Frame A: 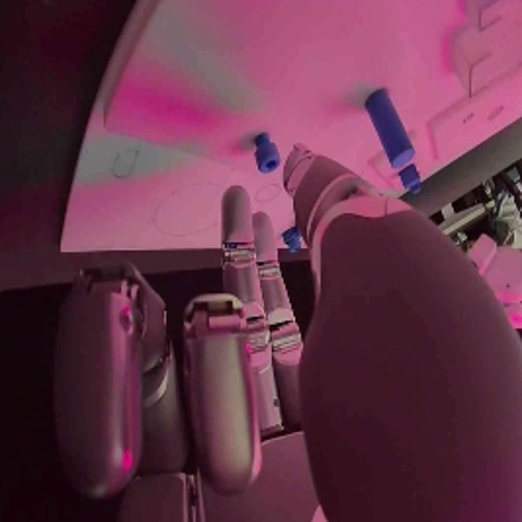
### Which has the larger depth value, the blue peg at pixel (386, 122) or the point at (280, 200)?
The point at (280, 200)

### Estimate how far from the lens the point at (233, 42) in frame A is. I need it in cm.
10.0 centimetres

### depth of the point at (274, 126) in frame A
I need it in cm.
15.3 centimetres

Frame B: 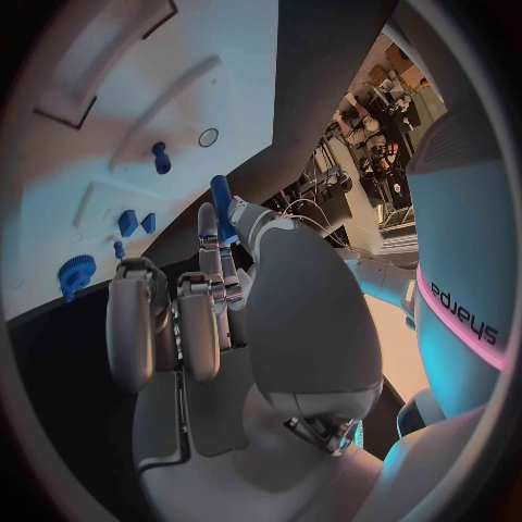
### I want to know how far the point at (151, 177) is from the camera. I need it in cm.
11.3 centimetres

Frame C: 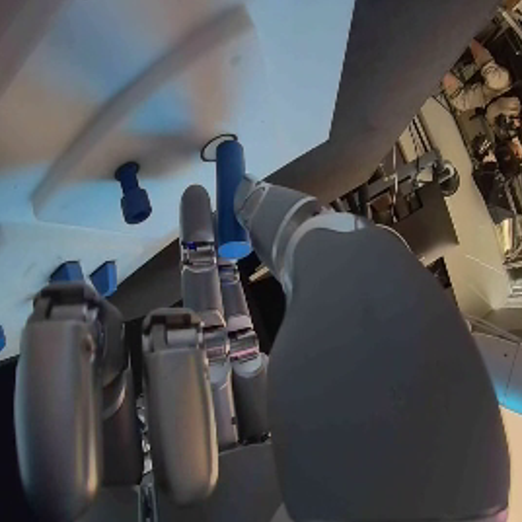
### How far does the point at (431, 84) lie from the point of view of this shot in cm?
22.1 centimetres

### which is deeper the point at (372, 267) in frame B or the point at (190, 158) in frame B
The point at (372, 267) in frame B

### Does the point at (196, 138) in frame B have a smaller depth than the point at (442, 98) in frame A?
Yep

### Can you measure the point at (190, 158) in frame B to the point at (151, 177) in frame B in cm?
4.3 centimetres

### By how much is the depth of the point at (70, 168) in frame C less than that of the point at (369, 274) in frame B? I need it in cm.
28.6 centimetres

